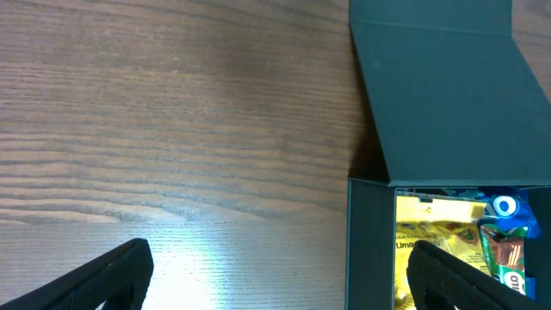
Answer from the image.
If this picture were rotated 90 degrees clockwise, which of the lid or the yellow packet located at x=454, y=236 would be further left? the yellow packet
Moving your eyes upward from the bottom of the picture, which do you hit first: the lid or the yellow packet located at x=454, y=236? the yellow packet
